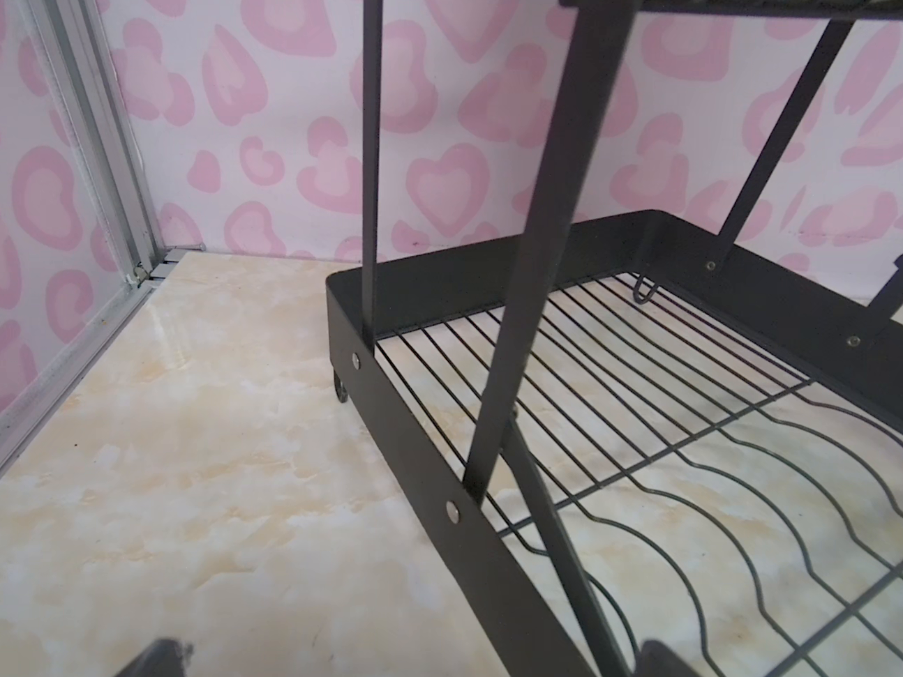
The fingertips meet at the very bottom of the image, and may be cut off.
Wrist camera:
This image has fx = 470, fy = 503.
- the dish rack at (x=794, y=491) approach-axis distance ahead of gripper: 14.4 cm
- the dish rack horizontal side vs hand: right
